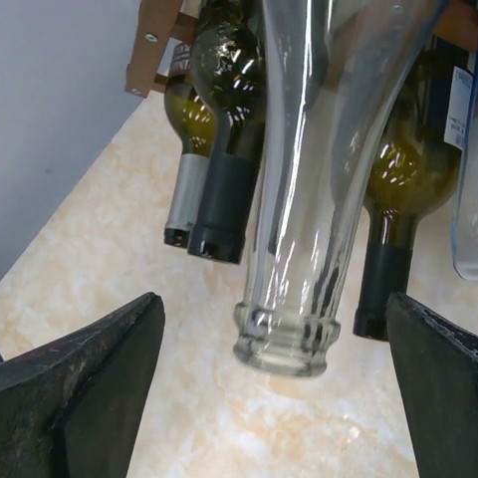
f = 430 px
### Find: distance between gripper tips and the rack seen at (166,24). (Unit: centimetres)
19.0

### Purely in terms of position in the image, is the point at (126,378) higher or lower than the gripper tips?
lower

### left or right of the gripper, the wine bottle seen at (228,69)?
left

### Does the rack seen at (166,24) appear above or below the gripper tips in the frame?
above

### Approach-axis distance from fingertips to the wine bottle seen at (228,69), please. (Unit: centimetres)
13.3

